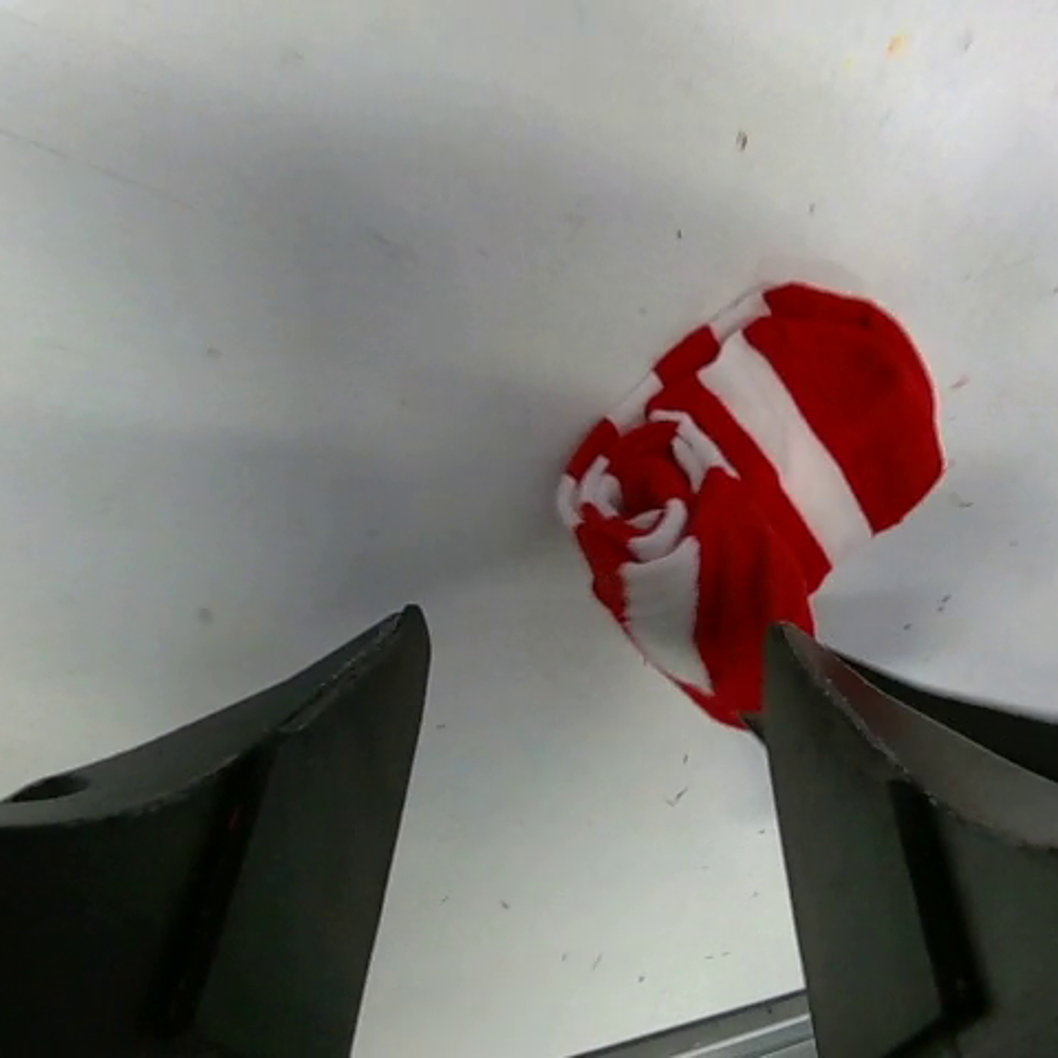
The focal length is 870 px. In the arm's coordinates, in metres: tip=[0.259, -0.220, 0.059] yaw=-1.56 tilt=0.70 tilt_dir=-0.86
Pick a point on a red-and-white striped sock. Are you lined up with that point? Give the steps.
Red-and-white striped sock: pixel (774, 441)
Spot straight below the gripper: (479, 531)
Offset right in the picture ≈ 0.064 m
Offset up in the picture ≈ 0.014 m
Picture right, in the arm's axes = (cos(yaw), sin(yaw)) = (cos(-1.56), sin(-1.56)) = (0.011, -1.000)
Picture up, in the arm's axes = (-sin(yaw), cos(yaw)) = (1.000, 0.011)
Move = offset right · picture right + offset up · picture up = 0.064 · (0.011, -1.000) + 0.014 · (1.000, 0.011) = (0.015, -0.064) m
Target = tip + move = (0.259, -0.220) + (0.015, -0.064) = (0.274, -0.284) m
Distance to move = √(0.015² + (-0.064)²) = 0.066 m
Lined up (within 0.02 m)? 0.066 ≥ 0.02, so no
